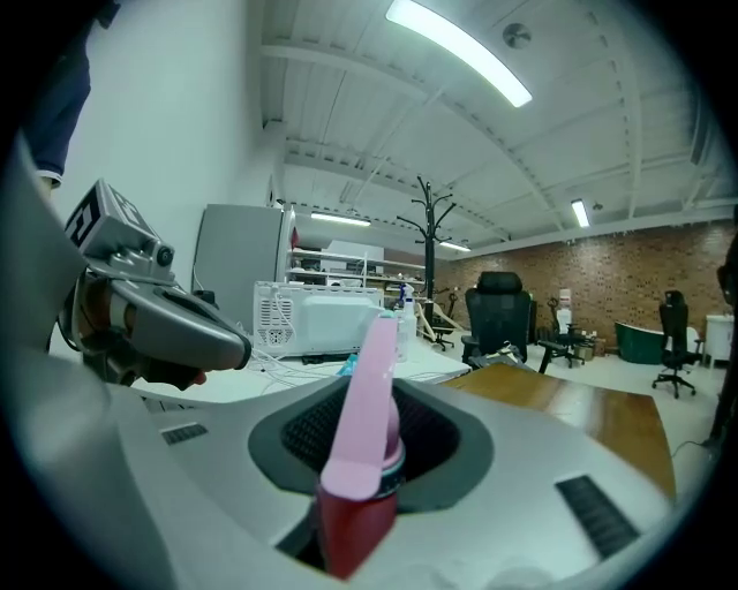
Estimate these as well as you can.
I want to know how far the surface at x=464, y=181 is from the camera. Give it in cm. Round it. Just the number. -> 224
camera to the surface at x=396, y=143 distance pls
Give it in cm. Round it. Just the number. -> 171
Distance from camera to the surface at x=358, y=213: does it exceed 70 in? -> yes
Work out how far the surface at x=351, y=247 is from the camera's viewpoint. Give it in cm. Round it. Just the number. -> 415
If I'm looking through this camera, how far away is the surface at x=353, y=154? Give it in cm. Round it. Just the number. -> 194
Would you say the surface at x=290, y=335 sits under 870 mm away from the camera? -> yes
